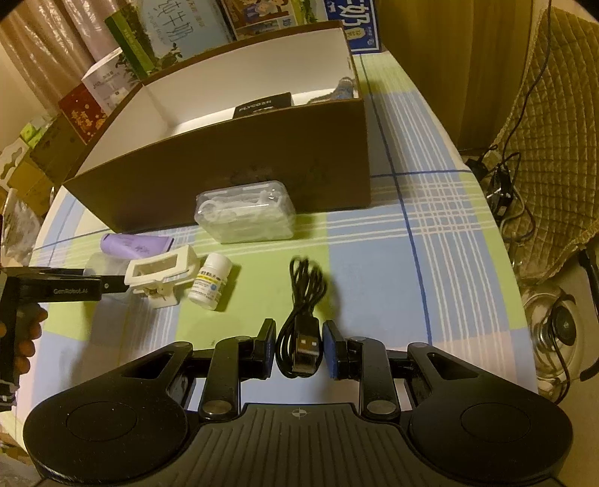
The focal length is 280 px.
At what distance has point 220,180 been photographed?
0.778 ft

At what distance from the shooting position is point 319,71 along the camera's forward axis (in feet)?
1.148

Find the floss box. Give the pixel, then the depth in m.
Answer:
(245, 211), 0.240 m

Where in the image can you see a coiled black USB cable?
[303,318]

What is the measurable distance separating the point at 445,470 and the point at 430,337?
17.5 centimetres

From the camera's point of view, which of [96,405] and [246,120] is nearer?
[96,405]

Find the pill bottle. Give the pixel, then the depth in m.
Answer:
[210,281], 0.236 m

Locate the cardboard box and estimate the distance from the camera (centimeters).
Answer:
[232, 165], 22.1 centimeters

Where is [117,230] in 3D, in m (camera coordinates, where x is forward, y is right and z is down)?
(0.330, -0.250, -0.039)

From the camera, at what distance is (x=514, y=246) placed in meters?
0.513

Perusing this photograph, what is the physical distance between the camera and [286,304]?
0.775 ft

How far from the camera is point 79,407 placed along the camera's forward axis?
0.045 meters

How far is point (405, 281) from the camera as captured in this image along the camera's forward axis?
22.0 centimetres

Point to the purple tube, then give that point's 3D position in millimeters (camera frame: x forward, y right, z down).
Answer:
(131,245), at (296, -202, -16)

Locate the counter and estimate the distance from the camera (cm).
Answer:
(430, 239), 23.2 cm

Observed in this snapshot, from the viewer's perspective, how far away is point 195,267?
0.263 m

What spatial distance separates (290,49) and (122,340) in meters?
0.434

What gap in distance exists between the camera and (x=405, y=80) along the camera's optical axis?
1.188 feet

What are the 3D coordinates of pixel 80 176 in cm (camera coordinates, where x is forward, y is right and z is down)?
(22.8, -23.9, -9.1)

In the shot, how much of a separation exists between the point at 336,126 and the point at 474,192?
0.561ft

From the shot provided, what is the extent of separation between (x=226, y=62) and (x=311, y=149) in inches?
11.00

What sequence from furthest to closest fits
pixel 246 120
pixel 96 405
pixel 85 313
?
pixel 85 313, pixel 246 120, pixel 96 405
